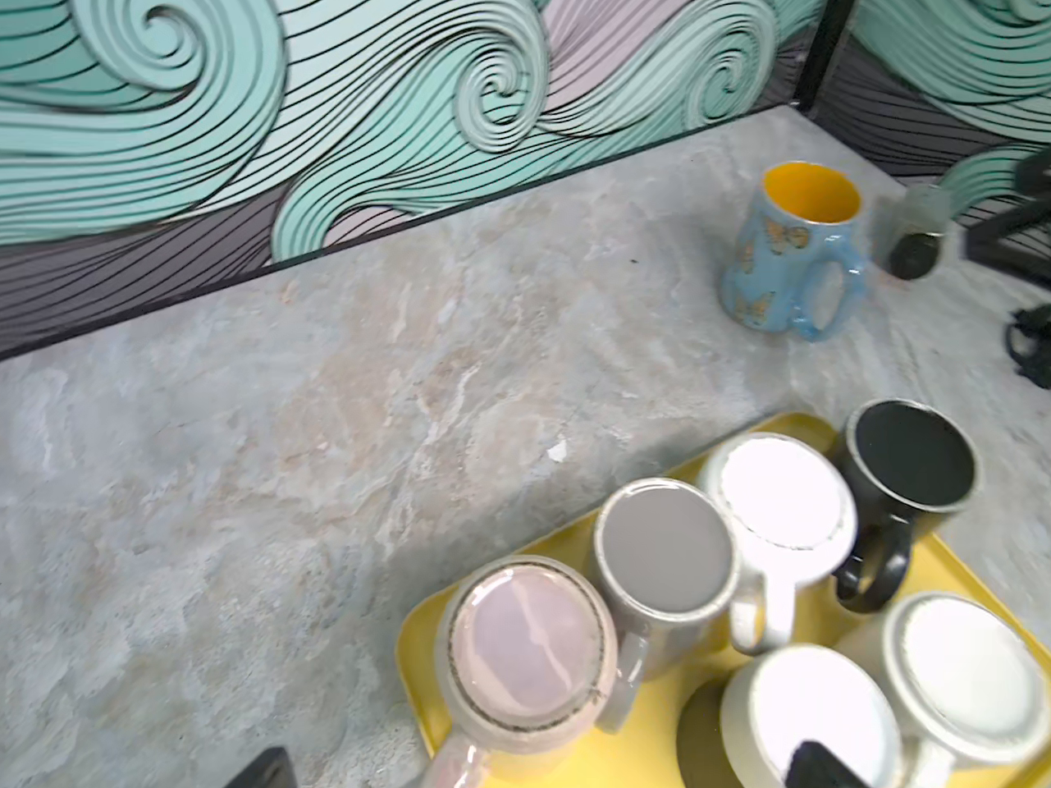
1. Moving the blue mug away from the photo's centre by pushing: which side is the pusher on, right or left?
left
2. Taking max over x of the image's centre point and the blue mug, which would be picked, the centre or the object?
the object
